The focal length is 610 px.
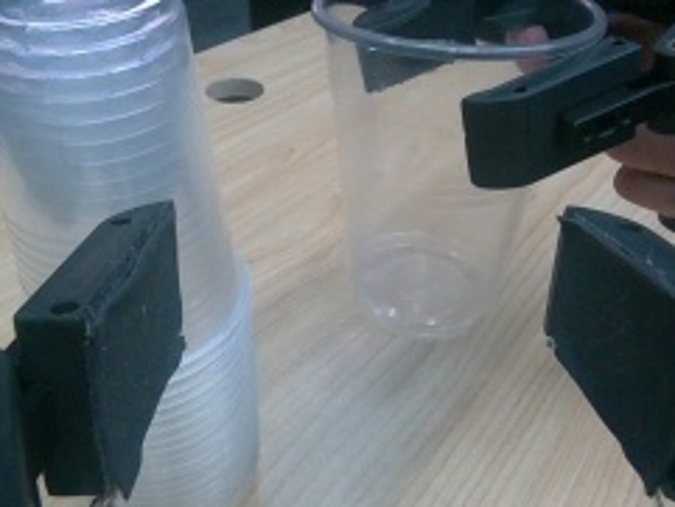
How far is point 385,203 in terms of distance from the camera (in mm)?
165

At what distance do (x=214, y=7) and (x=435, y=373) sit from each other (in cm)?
241.2

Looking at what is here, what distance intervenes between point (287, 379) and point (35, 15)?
196 mm

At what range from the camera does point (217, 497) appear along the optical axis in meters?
0.22

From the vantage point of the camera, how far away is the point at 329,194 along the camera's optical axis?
39.8 cm

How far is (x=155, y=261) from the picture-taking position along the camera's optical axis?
90mm

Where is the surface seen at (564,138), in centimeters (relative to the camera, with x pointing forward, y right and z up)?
(13.4, 4.9, 2.5)

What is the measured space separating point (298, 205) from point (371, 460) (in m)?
0.18

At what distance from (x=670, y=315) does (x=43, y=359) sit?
0.07m

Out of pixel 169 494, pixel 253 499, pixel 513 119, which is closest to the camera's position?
pixel 513 119

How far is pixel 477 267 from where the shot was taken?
0.18 m

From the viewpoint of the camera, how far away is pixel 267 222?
37.2cm

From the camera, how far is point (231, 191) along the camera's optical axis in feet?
1.30

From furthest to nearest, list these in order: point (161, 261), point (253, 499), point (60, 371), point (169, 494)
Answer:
1. point (253, 499)
2. point (169, 494)
3. point (161, 261)
4. point (60, 371)

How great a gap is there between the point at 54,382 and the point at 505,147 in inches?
3.94

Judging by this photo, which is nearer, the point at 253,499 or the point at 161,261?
the point at 161,261

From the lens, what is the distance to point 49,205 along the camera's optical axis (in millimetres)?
140

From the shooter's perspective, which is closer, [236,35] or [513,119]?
[513,119]

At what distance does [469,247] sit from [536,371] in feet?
0.48

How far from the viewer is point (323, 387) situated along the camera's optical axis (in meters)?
0.28

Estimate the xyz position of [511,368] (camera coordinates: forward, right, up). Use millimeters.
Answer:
(292, 81, -54)

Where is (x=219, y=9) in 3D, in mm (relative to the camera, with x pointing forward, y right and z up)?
(2375, -472, 976)

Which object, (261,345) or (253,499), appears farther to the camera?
(261,345)
